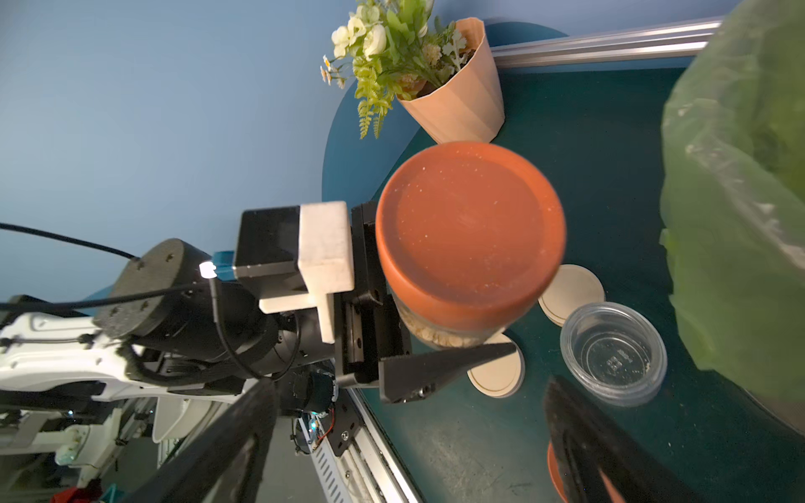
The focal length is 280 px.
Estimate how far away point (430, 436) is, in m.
0.416
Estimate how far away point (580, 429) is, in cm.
7.7
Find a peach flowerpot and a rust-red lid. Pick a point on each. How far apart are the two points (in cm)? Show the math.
Peach flowerpot: pixel (459, 114), depth: about 53.0 cm
Rust-red lid: pixel (471, 219), depth: about 10.1 cm
Offset in the image plane: about 22.2 cm
Depth offset = 53.0 - 10.1 = 42.9 cm
Straight-line distance = sqrt(offset in the image plane^2 + depth offset^2) = sqrt(22.2^2 + 42.9^2) = 48.3 cm
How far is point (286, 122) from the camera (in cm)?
64.0
